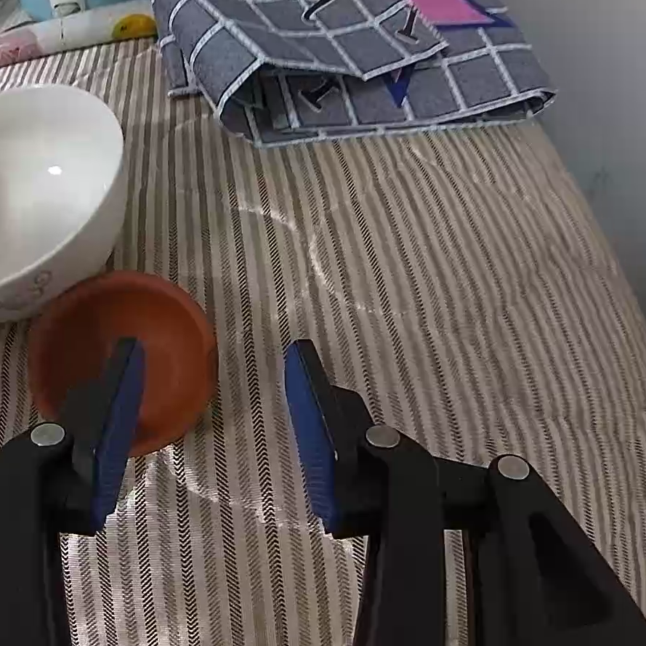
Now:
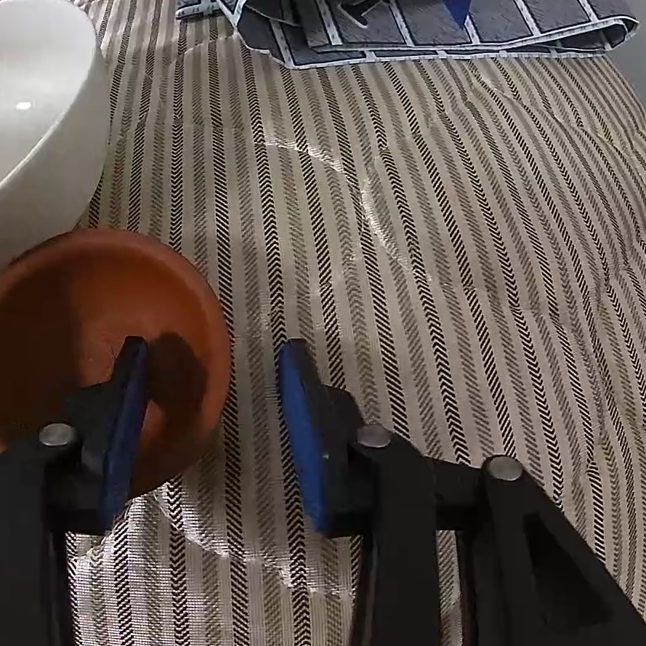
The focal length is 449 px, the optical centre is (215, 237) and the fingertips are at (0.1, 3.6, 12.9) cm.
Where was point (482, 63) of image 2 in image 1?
[415, 137]
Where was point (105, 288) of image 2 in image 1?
[132, 317]
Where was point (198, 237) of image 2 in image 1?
[190, 278]
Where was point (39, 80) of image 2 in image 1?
[68, 151]
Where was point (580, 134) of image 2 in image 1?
[492, 191]
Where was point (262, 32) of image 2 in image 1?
[238, 118]
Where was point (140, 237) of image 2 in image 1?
[154, 278]
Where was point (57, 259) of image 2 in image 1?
[97, 293]
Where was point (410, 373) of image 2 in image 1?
[344, 379]
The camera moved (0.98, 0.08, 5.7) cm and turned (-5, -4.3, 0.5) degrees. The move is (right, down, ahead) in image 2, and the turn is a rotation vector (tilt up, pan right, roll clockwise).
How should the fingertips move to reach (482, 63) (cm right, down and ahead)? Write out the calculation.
Same point in image 1: (415, 137)
Lens distortion: too large to triangulate
Depth ≈ 18.1 cm
Right of the camera ≈ 13.2 cm
Down from the camera ≈ -8.6 cm
Offset = (right, down, depth) − fingertips = (13.2, -8.6, 18.1) − (0.1, 3.6, 12.9) = (13.1, -12.2, 5.2) cm
Would the fingertips close on that exact spot? no
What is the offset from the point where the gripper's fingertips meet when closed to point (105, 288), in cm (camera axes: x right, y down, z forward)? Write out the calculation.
Same point in image 1: (132, 317)
Lens distortion: small
Without the rotation = (132, 317) rotated by (5, 4.3, -0.5) degrees = (168, 277)
Disparity in x = 168 − 105 = 63 px
Pixels from centre = 168 − 215 = -47 px
Depth = (focal length × move right − pixels from centre × move ahead) / disparity = (449 × 0.98 − (-47) × 5.7) / 63 = (440.02 − (-267.9)) / 63 = 707.92 / 63 = 11.2 cm
Right of the camera = (x − centre x) × depth / focal length = (105 − 215) × 11.2 / 449 = -2.7 cm
Down from the camera = (y − centre y) × depth / focal length = (288 − 237) × 11.2 / 449 = 1.3 cm
Offset = (right, down, depth) − fingertips = (-2.7, 1.3, 11.2) − (0.1, 3.6, 12.9) = (-2.8, -2.3, -1.7) cm
Would the fingertips close on that exact spot? no
